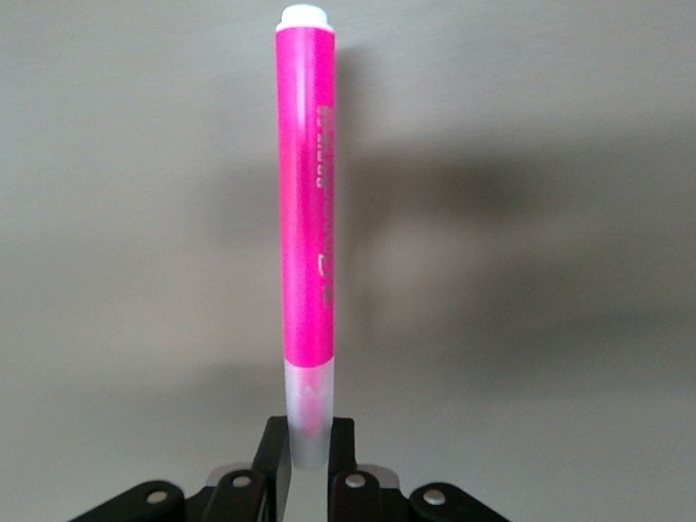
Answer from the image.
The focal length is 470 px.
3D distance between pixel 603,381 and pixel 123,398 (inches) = 8.5
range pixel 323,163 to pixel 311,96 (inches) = 0.6
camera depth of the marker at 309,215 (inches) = 4.9
